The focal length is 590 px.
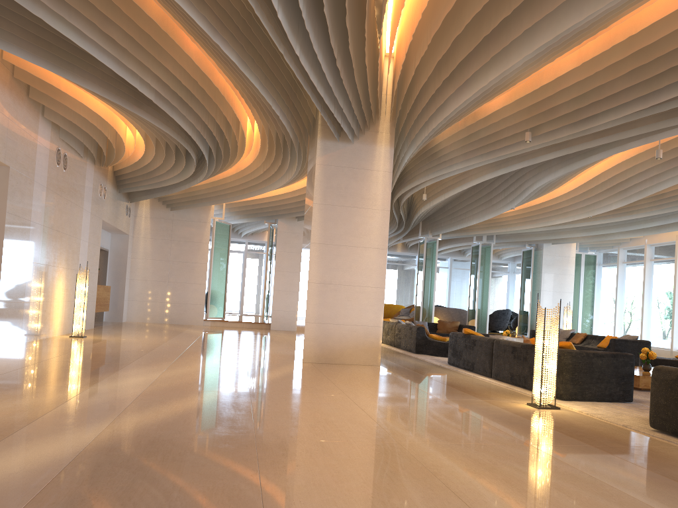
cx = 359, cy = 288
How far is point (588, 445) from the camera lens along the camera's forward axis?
4.43 m

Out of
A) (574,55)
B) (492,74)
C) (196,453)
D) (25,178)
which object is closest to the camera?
(196,453)

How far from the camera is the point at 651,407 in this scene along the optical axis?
5.13 m

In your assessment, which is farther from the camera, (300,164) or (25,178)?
(300,164)

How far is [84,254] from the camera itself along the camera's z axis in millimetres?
12655

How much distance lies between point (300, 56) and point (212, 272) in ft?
43.2

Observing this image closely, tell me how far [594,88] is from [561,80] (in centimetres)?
43

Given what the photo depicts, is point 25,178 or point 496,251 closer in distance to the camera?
point 25,178

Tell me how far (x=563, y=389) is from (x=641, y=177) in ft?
21.0

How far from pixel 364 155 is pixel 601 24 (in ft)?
14.2

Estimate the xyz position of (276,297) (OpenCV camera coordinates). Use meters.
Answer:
(-2.63, 0.32, 18.59)

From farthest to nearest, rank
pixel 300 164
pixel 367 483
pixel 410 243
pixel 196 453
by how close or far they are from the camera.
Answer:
pixel 410 243
pixel 300 164
pixel 196 453
pixel 367 483

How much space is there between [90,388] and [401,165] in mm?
7076

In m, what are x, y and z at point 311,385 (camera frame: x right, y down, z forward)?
(-0.54, 1.11, 6.69)

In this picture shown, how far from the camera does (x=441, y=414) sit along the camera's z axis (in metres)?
5.35

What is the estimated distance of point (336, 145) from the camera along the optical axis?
9302mm

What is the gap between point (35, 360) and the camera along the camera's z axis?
728cm

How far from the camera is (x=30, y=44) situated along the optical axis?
263 inches

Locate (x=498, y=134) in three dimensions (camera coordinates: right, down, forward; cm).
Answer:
(217, -240, 918)

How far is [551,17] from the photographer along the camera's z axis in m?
5.42

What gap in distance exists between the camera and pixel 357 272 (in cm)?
934

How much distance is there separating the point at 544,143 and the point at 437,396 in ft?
14.9

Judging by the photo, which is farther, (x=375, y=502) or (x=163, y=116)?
(x=163, y=116)
